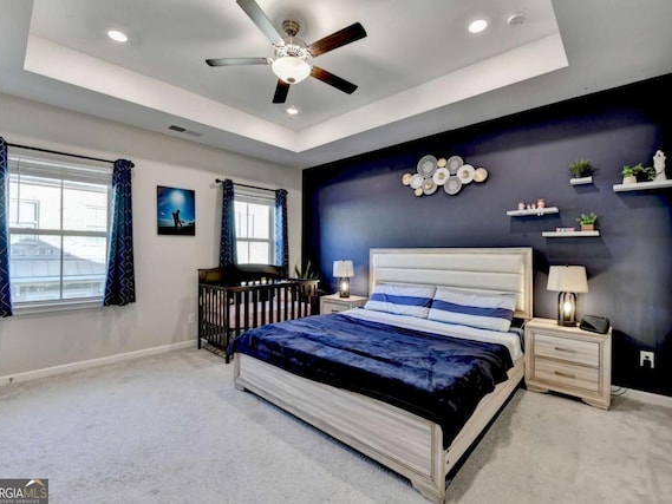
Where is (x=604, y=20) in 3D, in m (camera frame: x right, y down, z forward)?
(1.73, -1.49, 2.05)

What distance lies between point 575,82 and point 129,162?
15.3 ft

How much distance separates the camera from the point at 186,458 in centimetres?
214

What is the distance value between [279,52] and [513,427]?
10.7 ft

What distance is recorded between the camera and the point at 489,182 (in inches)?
147

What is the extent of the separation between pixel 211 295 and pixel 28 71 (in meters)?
2.72

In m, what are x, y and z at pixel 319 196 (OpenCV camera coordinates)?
(-0.27, -0.97, 5.79)

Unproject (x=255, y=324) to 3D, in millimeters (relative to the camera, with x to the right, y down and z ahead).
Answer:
(-1004, 912, 4235)

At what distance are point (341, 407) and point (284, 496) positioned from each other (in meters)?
0.60

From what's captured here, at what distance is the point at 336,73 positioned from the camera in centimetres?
328

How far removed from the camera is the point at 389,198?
4.74m

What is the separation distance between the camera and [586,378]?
2.70m

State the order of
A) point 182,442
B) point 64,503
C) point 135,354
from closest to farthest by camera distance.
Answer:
point 64,503 → point 182,442 → point 135,354

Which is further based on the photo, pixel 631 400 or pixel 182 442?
pixel 631 400

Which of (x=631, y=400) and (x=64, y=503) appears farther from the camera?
(x=631, y=400)

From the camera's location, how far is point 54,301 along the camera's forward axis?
3599 millimetres

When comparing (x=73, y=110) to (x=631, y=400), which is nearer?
(x=631, y=400)

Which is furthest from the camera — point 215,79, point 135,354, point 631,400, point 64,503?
point 135,354

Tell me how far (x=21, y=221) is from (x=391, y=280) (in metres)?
4.06

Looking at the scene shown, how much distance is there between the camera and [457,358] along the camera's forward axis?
2.30 m

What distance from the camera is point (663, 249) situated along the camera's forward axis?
2.69 m

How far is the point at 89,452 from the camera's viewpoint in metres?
2.23

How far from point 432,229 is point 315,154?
2.11m
